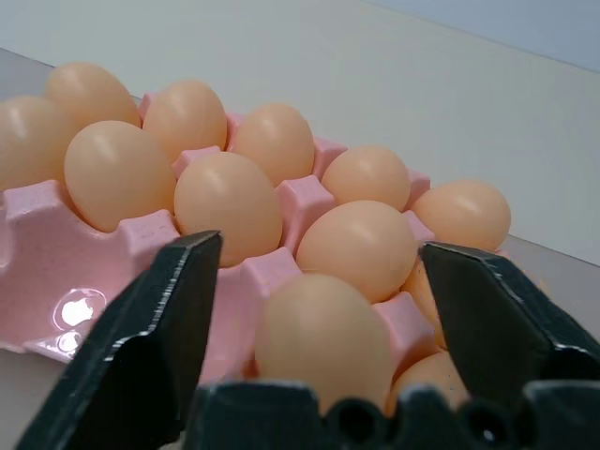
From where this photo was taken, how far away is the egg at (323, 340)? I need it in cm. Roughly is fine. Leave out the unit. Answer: 9
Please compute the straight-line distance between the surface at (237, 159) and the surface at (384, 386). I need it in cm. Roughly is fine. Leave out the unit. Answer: 9
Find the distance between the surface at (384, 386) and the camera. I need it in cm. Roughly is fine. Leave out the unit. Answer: 10
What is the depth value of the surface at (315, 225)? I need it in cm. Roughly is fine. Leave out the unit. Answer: 14
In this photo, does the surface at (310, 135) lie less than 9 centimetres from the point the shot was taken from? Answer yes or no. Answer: no
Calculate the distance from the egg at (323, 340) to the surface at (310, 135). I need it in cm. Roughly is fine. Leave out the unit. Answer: 11
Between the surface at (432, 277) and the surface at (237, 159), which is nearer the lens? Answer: surface at (432, 277)
